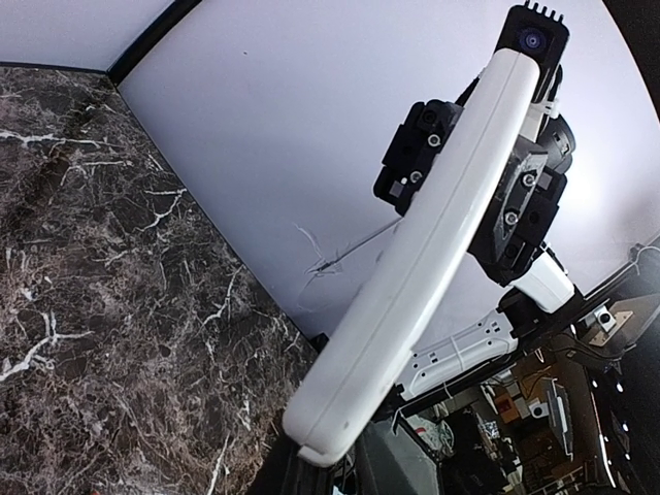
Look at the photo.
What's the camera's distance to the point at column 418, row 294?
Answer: about 7.3 centimetres
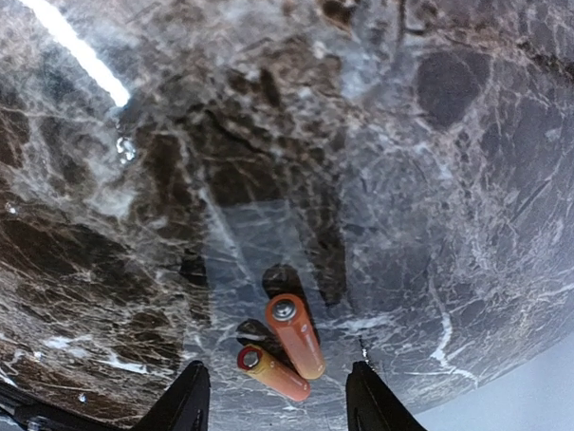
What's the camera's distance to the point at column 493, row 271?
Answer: about 9.6 centimetres
